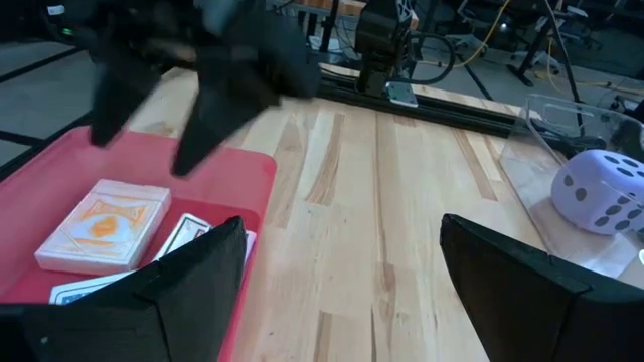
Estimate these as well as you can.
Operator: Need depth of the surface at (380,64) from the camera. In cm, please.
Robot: 55.6 centimetres
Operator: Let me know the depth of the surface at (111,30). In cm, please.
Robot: 22.2 centimetres
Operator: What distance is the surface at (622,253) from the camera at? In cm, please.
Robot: 37.3 centimetres
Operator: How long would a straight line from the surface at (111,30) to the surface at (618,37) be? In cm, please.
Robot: 541.4 centimetres
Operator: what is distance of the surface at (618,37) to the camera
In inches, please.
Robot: 152.2 inches
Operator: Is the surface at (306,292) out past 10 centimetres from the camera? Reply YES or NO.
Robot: YES
